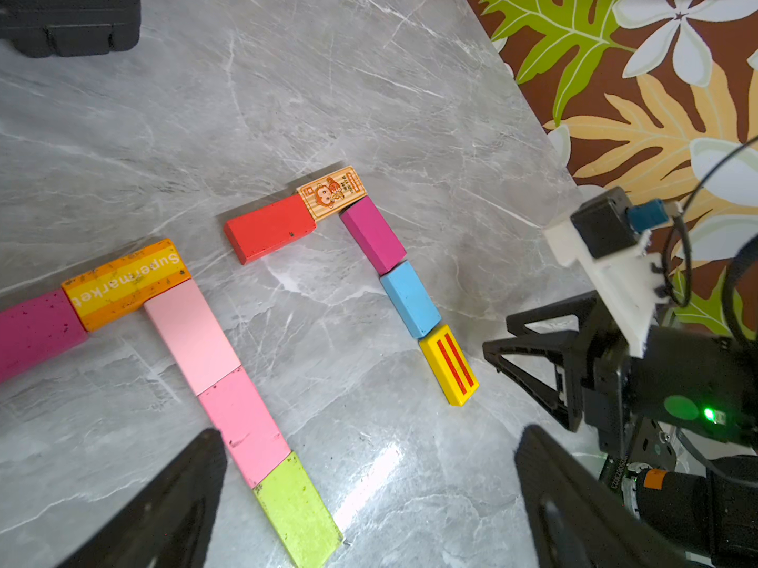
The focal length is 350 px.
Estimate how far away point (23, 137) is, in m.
0.213
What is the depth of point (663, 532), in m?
0.341
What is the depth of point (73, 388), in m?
0.191
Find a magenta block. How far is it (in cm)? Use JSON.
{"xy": [373, 234], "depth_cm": 30.2}
